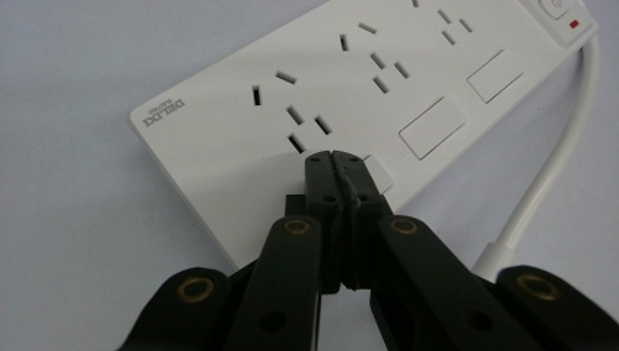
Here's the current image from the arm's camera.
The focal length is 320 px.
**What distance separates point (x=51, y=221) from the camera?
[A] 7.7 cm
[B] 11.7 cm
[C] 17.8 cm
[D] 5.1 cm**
B

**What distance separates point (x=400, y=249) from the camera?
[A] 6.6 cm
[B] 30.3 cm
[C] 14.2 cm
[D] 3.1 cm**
A

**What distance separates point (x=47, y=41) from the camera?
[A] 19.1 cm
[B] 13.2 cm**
B

